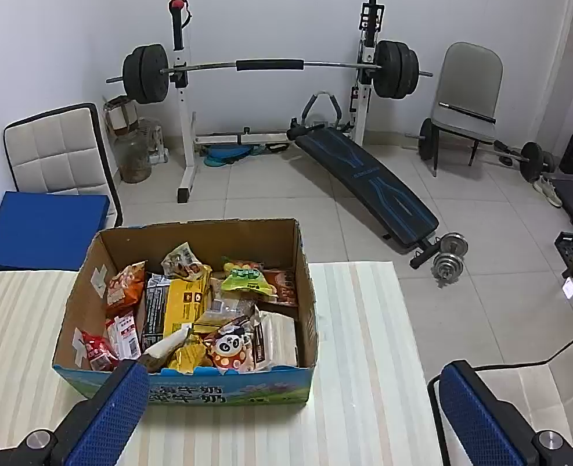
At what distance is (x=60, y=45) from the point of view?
124.7 cm

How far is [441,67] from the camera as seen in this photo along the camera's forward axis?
1.855m

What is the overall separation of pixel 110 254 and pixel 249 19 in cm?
162.4

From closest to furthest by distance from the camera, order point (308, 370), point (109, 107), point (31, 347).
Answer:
1. point (308, 370)
2. point (31, 347)
3. point (109, 107)

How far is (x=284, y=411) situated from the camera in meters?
0.446

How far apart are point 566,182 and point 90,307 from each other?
9.375 feet

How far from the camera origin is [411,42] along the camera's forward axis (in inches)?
69.17

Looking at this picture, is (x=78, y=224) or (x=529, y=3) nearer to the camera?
(x=78, y=224)

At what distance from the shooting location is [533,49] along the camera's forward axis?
66.09 inches

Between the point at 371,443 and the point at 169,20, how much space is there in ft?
6.710

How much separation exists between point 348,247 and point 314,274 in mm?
1046

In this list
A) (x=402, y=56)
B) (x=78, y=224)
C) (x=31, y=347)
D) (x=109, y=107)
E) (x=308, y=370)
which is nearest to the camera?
(x=308, y=370)

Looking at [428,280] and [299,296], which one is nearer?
[299,296]

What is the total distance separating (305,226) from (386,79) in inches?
31.82

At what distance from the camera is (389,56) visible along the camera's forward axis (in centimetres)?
144.0

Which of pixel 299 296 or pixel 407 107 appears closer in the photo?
pixel 299 296

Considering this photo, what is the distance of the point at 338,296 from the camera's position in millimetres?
591

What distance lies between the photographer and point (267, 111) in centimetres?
212.0

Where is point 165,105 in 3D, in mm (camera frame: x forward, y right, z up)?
(2111, -772, 822)

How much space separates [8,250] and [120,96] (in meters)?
1.294

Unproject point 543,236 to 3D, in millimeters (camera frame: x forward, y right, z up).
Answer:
(1715, 1500, 8)

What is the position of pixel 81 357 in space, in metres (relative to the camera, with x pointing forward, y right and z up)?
(0.439, -0.300, -0.174)

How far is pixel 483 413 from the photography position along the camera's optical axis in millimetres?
80
